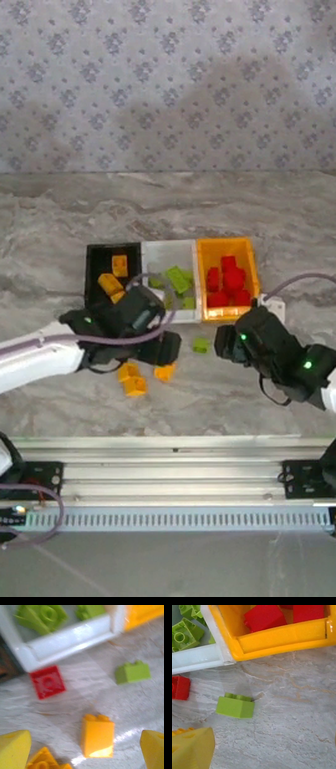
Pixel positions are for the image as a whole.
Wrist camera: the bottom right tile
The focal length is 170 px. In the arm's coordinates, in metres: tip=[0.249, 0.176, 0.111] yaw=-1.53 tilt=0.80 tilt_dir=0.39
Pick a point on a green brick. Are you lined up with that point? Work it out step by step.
Green brick: at (235, 706)
Spot straight below the gripper: (305, 728)
Offset right in the picture ≈ -0.067 m
Offset up in the picture ≈ 0.025 m
Picture right, in the arm's axes = (cos(yaw), sin(yaw)) = (cos(-1.53), sin(-1.53)) = (0.041, -0.999)
Picture up, in the arm's axes = (-sin(yaw), cos(yaw)) = (0.999, 0.041)
Move = offset right × picture right + offset up × picture up = -0.067 × (0.041, -0.999) + 0.025 × (0.999, 0.041) = (0.022, 0.068) m
New position = tip + move = (0.249, 0.176) + (0.022, 0.068) = (0.271, 0.244) m
Length of the move = √(0.022² + 0.068²) = 0.071 m
Lined up (within 0.02 m)? 0.071 ≥ 0.02, so no
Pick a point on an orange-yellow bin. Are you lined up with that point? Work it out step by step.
Orange-yellow bin: at (281, 639)
Spot straight below the gripper: (305, 728)
Offset right in the picture ≈ -0.009 m
Offset up in the picture ≈ 0.087 m
Picture right, in the arm's axes = (cos(yaw), sin(yaw)) = (cos(-1.53), sin(-1.53)) = (0.041, -0.999)
Picture up, in the arm's axes = (-sin(yaw), cos(yaw)) = (0.999, 0.041)
Move = offset right × picture right + offset up × picture up = -0.009 × (0.041, -0.999) + 0.087 × (0.999, 0.041) = (0.087, 0.013) m
New position = tip + move = (0.249, 0.176) + (0.087, 0.013) = (0.336, 0.189) m
Length of the move = √(0.087² + 0.013²) = 0.088 m
Lined up (within 0.02 m)? 0.088 ≥ 0.02, so no
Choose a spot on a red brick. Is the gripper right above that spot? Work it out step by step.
Red brick: at (174, 688)
Spot straight below the gripper: (305, 728)
Offset right in the picture ≈ -0.168 m
Offset up in the picture ≈ 0.054 m
Picture right, in the arm's axes = (cos(yaw), sin(yaw)) = (cos(-1.53), sin(-1.53)) = (0.041, -0.999)
Picture up, in the arm's axes = (-sin(yaw), cos(yaw)) = (0.999, 0.041)
Move = offset right × picture right + offset up × picture up = -0.168 × (0.041, -0.999) + 0.054 × (0.999, 0.041) = (0.047, 0.170) m
New position = tip + move = (0.249, 0.176) + (0.047, 0.170) = (0.296, 0.346) m
Length of the move = √(0.047² + 0.170²) = 0.176 m
Lined up (within 0.02 m)? 0.176 ≥ 0.02, so no
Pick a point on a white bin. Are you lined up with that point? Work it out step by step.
White bin: at (188, 664)
Spot straight below the gripper: (305, 728)
Offset right in the picture ≈ -0.134 m
Offset up in the picture ≈ 0.079 m
Picture right, in the arm's axes = (cos(yaw), sin(yaw)) = (cos(-1.53), sin(-1.53)) = (0.041, -0.999)
Picture up, in the arm's axes = (-sin(yaw), cos(yaw)) = (0.999, 0.041)
Move = offset right × picture right + offset up × picture up = -0.134 × (0.041, -0.999) + 0.079 × (0.999, 0.041) = (0.073, 0.137) m
New position = tip + move = (0.249, 0.176) + (0.073, 0.137) = (0.322, 0.313) m
Length of the move = √(0.073² + 0.137²) = 0.155 m
Lined up (within 0.02 m)? 0.155 ≥ 0.02, so no
